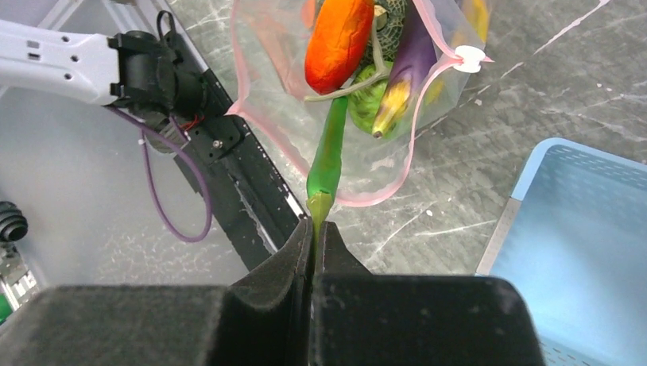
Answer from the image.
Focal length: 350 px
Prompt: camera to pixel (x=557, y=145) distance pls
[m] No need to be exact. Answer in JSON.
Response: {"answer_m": 0.31}

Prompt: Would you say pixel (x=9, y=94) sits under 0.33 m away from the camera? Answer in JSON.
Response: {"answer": false}

